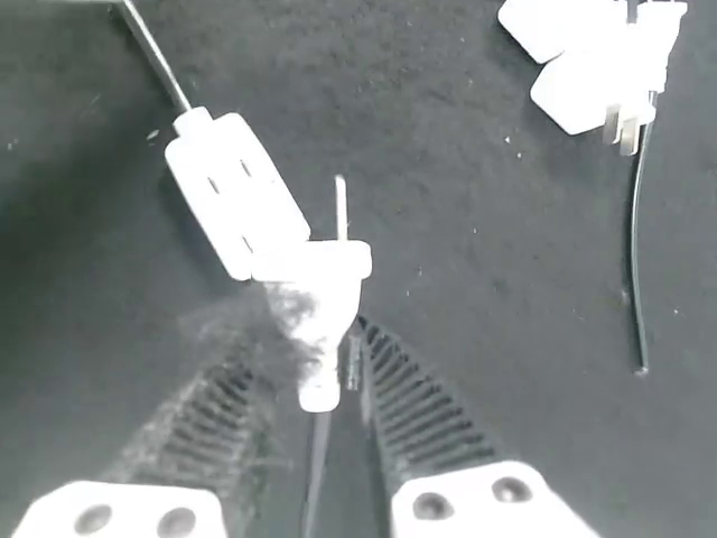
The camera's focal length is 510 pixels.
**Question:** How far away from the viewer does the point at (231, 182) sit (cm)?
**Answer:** 17 cm.

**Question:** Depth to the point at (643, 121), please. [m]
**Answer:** 0.20 m.

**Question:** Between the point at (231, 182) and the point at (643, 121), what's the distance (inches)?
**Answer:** 6 in.

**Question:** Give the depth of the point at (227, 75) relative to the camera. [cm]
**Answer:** 18 cm.

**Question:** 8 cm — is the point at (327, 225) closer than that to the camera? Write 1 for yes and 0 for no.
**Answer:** 0

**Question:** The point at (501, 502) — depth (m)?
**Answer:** 0.07 m.

